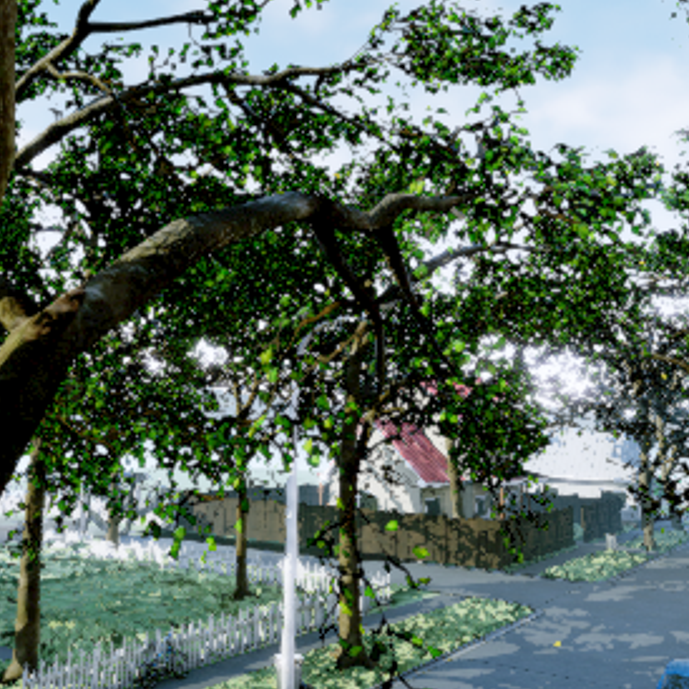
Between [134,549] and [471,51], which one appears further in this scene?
[134,549]

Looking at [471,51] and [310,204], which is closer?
[310,204]

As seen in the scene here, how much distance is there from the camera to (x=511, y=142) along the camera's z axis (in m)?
7.89

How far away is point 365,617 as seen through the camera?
29709mm

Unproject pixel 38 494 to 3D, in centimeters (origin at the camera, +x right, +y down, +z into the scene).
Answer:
(-765, 350, 2056)

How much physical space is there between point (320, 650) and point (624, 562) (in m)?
25.6

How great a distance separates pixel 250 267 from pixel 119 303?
56.3 feet

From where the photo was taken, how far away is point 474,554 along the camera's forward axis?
42.6 m

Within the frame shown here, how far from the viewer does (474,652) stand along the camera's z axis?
85.8 feet

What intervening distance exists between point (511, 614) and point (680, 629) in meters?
5.47

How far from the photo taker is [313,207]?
5034 mm

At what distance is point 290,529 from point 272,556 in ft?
80.0

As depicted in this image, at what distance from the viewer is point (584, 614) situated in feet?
106

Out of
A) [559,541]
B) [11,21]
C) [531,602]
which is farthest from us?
[559,541]

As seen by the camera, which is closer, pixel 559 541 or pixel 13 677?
pixel 13 677

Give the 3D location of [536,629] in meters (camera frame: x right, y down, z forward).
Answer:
(6.15, 8.90, 29.42)

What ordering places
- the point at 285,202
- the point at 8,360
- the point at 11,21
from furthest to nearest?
the point at 285,202
the point at 8,360
the point at 11,21

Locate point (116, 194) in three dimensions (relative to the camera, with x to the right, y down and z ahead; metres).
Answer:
(-4.08, -2.72, 13.81)

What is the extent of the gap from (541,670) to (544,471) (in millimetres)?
44326

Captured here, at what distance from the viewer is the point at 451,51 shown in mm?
13644

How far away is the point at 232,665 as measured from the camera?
22997 millimetres

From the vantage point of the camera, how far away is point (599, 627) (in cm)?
3024

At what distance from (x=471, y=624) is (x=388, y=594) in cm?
334
